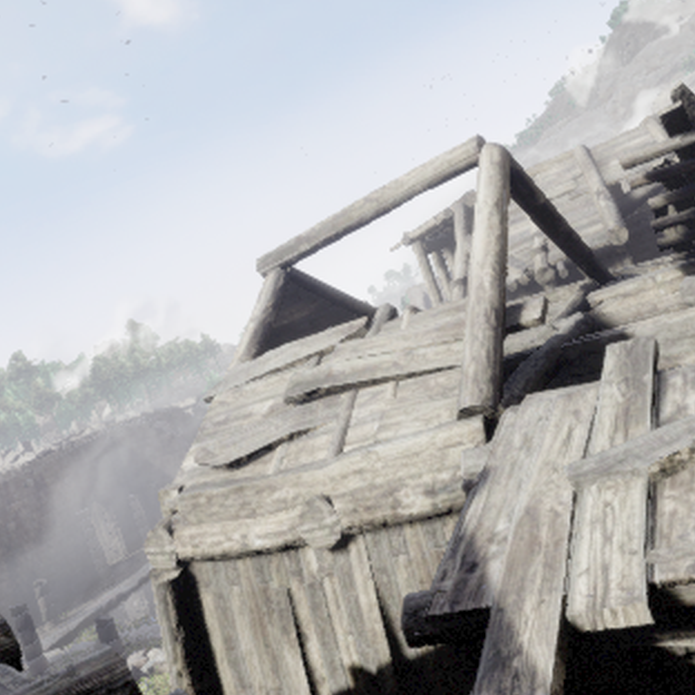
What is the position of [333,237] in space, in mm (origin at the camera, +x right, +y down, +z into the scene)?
(-235, -2006, 12605)

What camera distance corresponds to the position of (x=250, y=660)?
9.42m

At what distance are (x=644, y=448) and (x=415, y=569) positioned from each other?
354cm

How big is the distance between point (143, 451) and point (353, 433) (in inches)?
1524

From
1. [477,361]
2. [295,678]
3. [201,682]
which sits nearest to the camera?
[477,361]

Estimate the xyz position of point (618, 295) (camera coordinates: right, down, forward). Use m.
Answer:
(4.86, -0.96, 12.40)

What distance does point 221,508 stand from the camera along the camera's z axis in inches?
360

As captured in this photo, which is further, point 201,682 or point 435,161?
point 435,161

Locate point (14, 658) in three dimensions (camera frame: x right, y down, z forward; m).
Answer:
(-2.12, 1.95, 5.21)

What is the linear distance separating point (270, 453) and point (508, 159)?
18.2 feet

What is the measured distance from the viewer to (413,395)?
8356 mm

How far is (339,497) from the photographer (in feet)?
27.0

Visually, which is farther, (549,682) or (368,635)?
(368,635)

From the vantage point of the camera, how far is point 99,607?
34.5 meters

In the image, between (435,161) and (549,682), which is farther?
(435,161)

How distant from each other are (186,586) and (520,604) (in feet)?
19.9

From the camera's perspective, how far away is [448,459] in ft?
24.5

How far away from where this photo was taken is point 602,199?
19.7 meters

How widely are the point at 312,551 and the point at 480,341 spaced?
10.1 ft

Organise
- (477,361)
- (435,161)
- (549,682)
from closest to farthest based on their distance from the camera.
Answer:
(549,682) < (477,361) < (435,161)

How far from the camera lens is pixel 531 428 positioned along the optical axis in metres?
6.52

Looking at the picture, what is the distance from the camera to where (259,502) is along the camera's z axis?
29.0 feet

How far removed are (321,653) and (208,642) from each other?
5.73 ft
